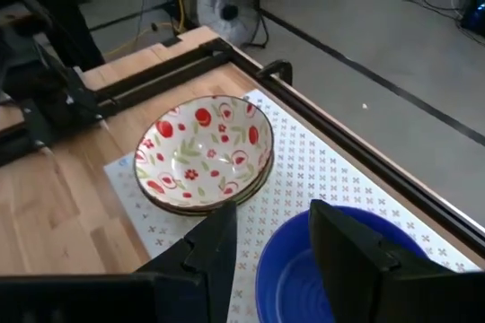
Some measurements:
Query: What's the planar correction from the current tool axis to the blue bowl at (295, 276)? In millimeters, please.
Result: 26 mm to the right, then 111 mm down
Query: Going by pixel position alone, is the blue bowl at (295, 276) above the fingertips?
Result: no
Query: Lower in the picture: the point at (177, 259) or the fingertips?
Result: the point at (177, 259)
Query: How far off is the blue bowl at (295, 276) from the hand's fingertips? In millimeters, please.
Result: 144 mm
